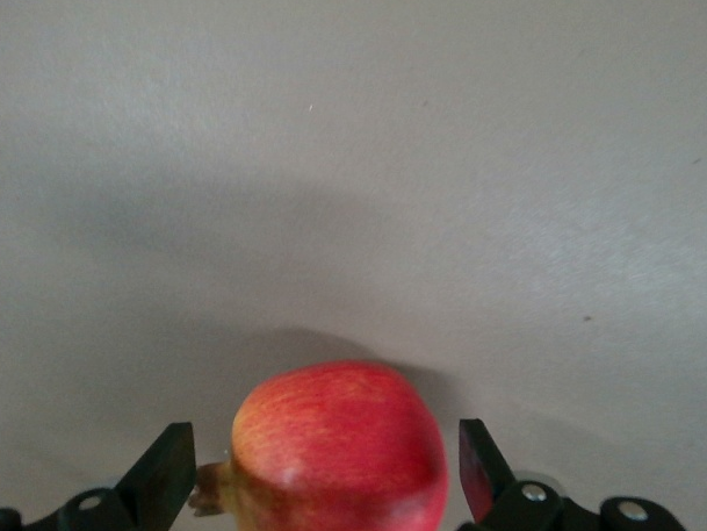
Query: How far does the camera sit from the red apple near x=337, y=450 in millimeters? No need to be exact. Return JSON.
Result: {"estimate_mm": 133}
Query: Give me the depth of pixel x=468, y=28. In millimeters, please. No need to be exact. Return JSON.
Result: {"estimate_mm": 179}
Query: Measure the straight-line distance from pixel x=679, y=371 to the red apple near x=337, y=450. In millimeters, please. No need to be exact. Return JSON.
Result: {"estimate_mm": 149}
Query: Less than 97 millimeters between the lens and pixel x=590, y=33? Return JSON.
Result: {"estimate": false}
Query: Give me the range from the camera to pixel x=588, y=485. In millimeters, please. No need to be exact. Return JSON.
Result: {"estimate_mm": 189}
